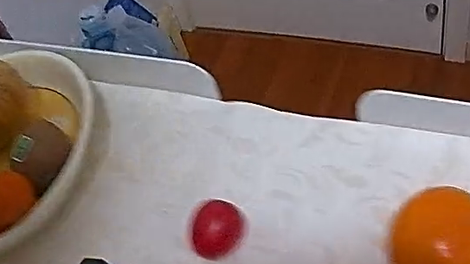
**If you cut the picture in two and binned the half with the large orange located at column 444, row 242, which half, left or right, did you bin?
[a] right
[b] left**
a

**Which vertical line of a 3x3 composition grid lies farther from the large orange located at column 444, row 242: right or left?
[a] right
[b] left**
b

